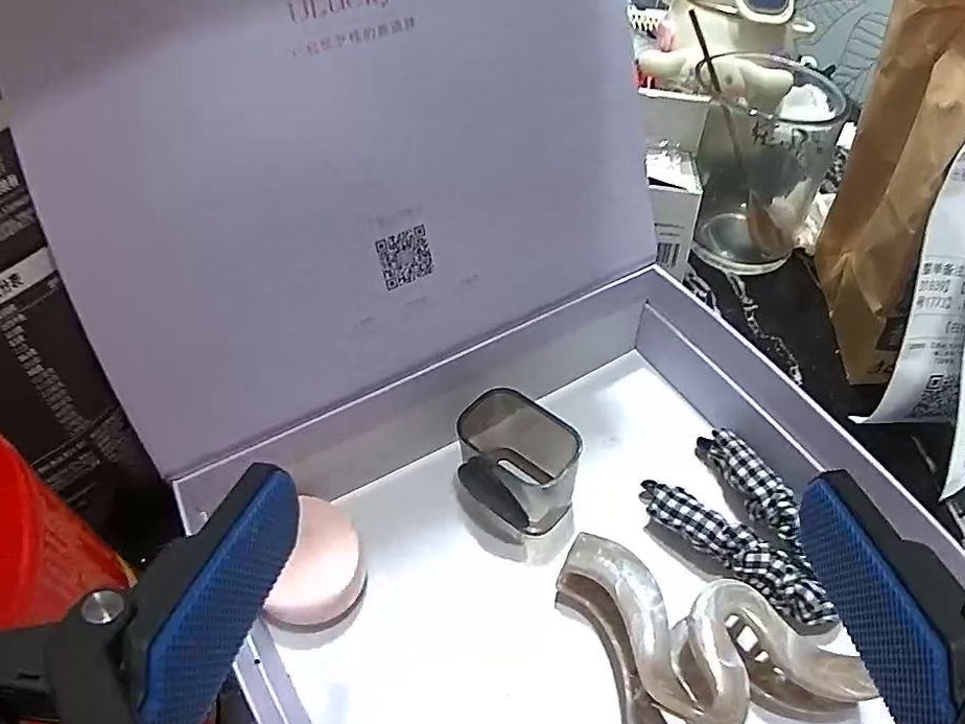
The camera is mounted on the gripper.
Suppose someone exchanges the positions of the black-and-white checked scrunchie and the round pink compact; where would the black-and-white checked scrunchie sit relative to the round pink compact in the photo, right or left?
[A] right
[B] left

[B] left

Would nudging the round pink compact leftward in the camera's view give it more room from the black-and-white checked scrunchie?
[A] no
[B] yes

[B] yes

